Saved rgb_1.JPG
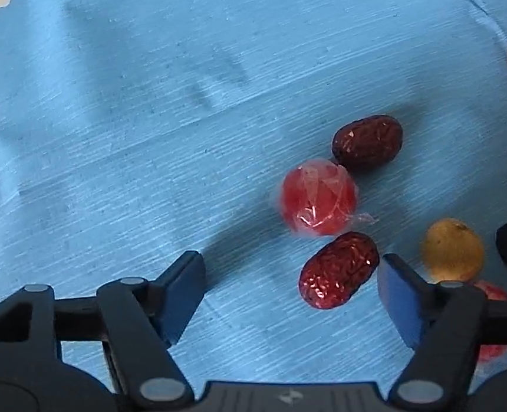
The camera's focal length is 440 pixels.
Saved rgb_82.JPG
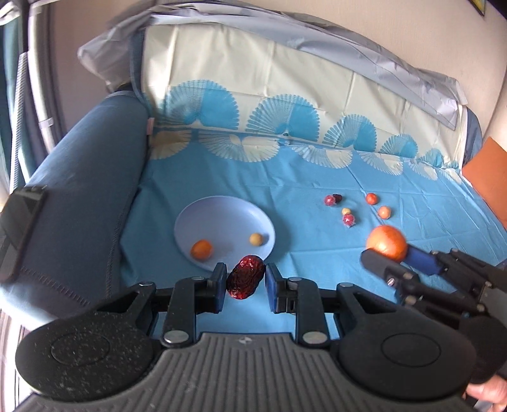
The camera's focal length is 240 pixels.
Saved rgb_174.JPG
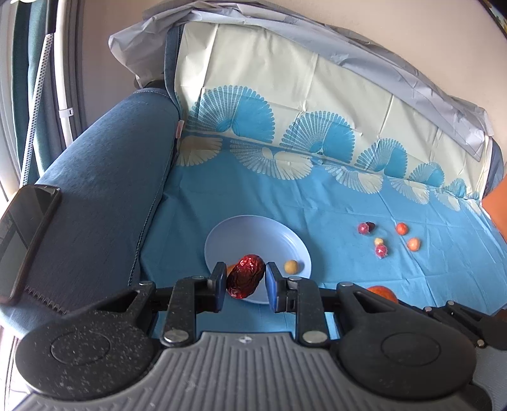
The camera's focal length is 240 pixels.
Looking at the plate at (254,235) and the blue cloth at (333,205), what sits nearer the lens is the plate.
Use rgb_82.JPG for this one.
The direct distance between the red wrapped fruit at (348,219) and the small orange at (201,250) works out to 37.0 centimetres.
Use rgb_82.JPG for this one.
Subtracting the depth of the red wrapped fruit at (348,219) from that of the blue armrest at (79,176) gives -23.9 centimetres.
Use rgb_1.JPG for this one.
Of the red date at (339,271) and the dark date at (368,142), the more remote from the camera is the dark date.
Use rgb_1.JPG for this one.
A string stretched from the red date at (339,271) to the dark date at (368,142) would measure 5.8 centimetres.
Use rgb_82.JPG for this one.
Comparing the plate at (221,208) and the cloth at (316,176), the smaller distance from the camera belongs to the plate.
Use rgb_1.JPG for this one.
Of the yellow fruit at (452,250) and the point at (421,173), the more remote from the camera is the point at (421,173).
